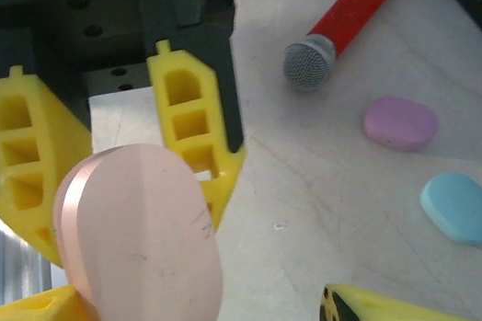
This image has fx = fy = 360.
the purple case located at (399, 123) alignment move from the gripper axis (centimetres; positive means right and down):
[17.2, 3.1]
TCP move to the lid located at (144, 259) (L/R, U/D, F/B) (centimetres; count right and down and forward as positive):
[-1.4, -1.7, -0.3]
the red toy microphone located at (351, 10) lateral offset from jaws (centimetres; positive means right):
14.9
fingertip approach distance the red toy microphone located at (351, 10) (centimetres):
32.6
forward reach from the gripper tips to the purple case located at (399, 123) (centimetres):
23.1
